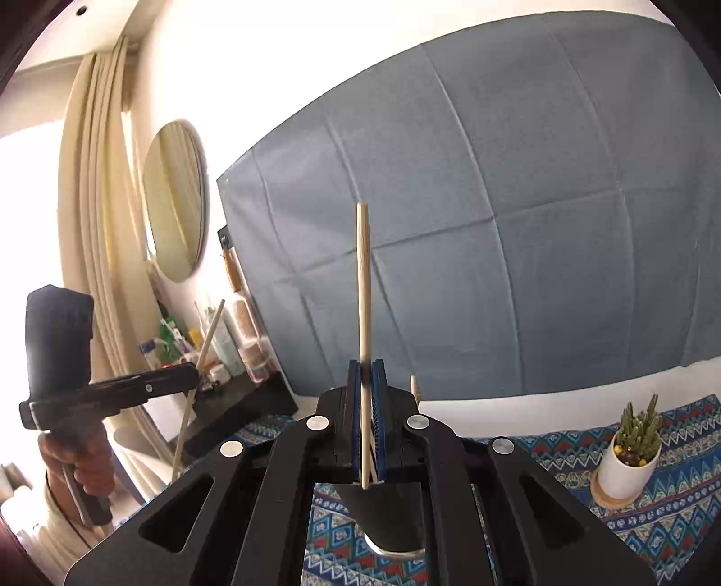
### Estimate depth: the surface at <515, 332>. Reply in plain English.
The range from the camera to the surface at <515, 332> is 0.375 m.

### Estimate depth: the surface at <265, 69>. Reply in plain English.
The range from the camera to the surface at <265, 69> is 0.427 m.

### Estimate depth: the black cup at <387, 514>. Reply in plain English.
The range from the camera to the black cup at <387, 514> is 0.191 m.

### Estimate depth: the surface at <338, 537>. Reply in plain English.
The range from the camera to the surface at <338, 537> is 0.262 m.

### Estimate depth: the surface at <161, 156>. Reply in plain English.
The range from the camera to the surface at <161, 156> is 0.713 m.

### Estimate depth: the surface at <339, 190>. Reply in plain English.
The range from the camera to the surface at <339, 190> is 0.451 m.

